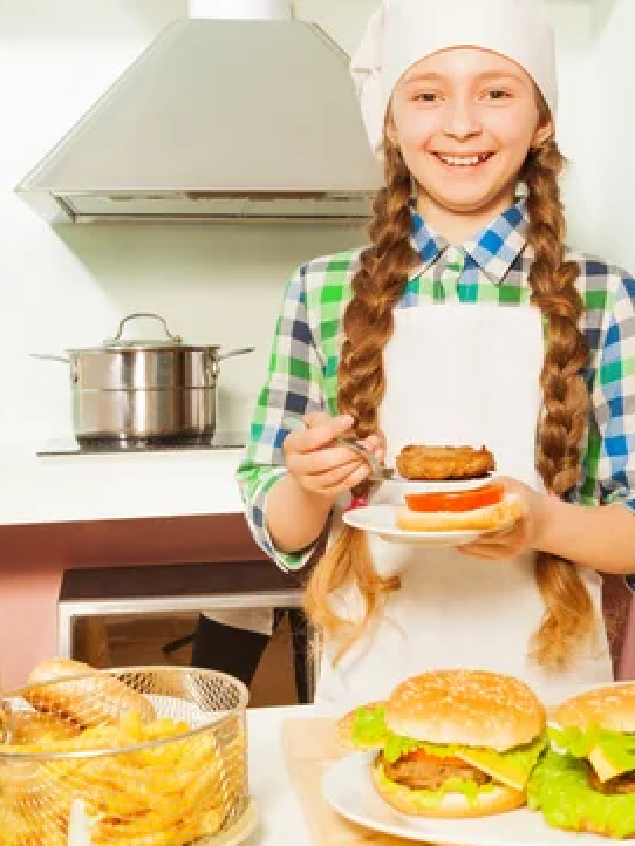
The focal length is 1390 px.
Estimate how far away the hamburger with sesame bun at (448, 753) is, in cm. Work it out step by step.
Endpoints: (351, 738), (546, 738)
Physical size ~ 13.7 cm
Size in the image = 546 - 351 = 195 px
Distance = focal length * physical size / size in the image = 1390 * 13.7 / 195 = 97.7 cm
